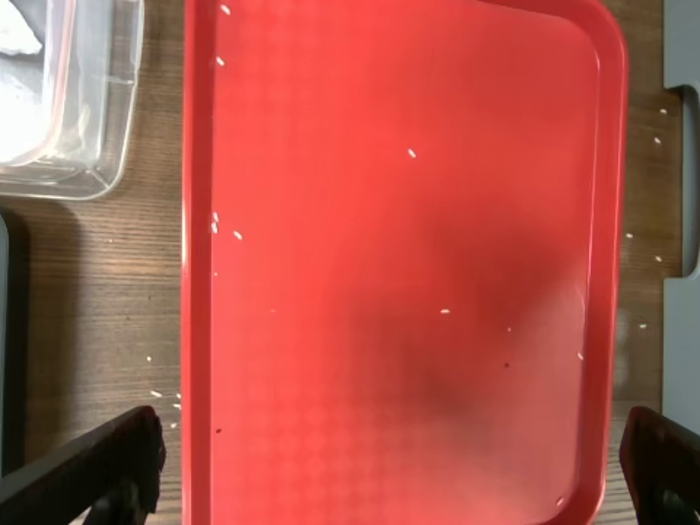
| camera depth of the point at (582, 70) | 33.3 cm. |
| the point at (563, 244) observed depth | 33.8 cm. |
| estimated depth of the point at (129, 115) | 28.1 cm. |
| distance from camera to the point at (293, 63) | 29.5 cm. |
| larger camera distance the point at (632, 164) or the point at (8, 207) | The point at (632, 164). |
| the point at (643, 174) z-depth | 35.1 cm. |
